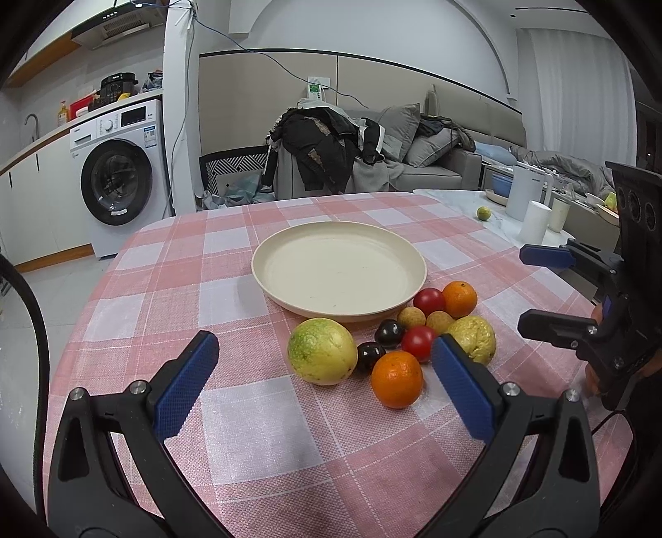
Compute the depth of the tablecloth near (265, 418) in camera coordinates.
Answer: 14.6 cm
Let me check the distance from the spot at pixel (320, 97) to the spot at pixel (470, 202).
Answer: 131.7 cm
